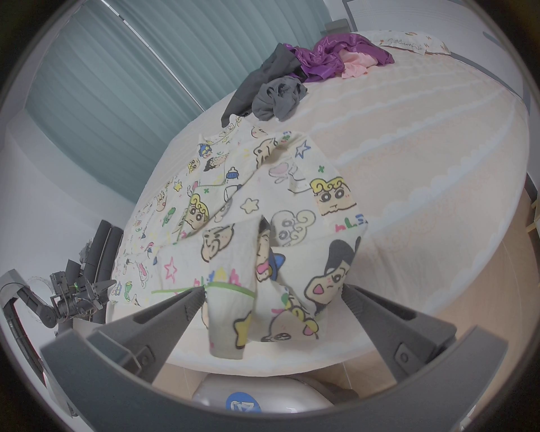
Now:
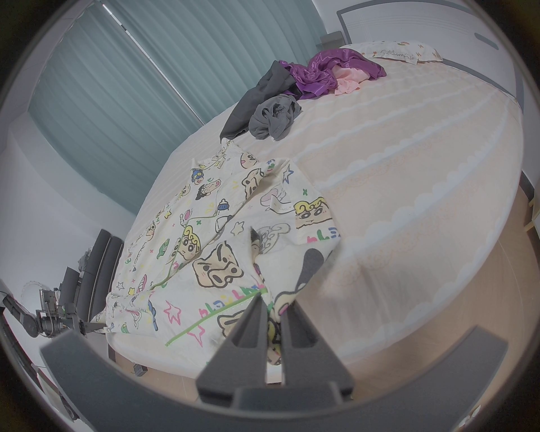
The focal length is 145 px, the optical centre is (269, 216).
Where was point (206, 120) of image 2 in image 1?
[206, 107]
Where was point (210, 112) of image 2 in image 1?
[211, 99]
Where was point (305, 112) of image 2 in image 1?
[311, 93]
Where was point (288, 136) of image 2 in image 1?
[295, 116]
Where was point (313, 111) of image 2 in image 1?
[319, 93]
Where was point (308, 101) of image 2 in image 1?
[314, 83]
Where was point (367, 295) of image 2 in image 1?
[385, 279]
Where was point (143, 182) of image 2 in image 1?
[143, 172]
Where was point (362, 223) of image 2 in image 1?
[378, 202]
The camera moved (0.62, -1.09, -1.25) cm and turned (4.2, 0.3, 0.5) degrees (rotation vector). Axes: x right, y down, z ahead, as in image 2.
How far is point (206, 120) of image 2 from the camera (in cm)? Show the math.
Same point in image 1: (206, 107)
Lens distortion: too large to triangulate
Depth ≈ 124.2 cm
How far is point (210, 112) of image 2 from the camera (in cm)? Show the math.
Same point in image 1: (211, 99)
Lens distortion: too large to triangulate
Depth ≈ 119.7 cm
